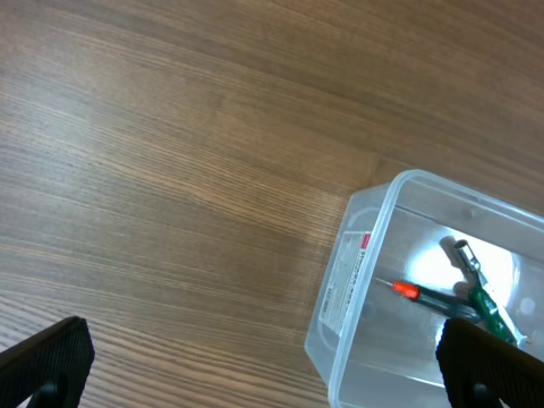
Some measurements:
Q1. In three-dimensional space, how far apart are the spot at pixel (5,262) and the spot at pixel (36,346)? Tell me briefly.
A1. Estimated: 28.2 centimeters.

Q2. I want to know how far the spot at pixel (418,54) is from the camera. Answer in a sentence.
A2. Its depth is about 38.3 centimeters.

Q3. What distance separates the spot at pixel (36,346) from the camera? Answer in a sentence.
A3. Its depth is about 7.4 centimeters.

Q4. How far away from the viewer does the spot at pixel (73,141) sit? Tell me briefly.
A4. Roughly 31.1 centimeters from the viewpoint.

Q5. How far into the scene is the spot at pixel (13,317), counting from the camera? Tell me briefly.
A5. Roughly 29.7 centimeters from the viewpoint.

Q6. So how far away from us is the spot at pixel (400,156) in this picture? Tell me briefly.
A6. 37.5 centimeters from the camera.

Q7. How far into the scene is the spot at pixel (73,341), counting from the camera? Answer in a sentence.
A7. The camera is 8.6 centimeters from the spot at pixel (73,341).

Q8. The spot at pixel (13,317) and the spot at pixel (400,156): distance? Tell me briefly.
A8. Around 38.0 centimeters.

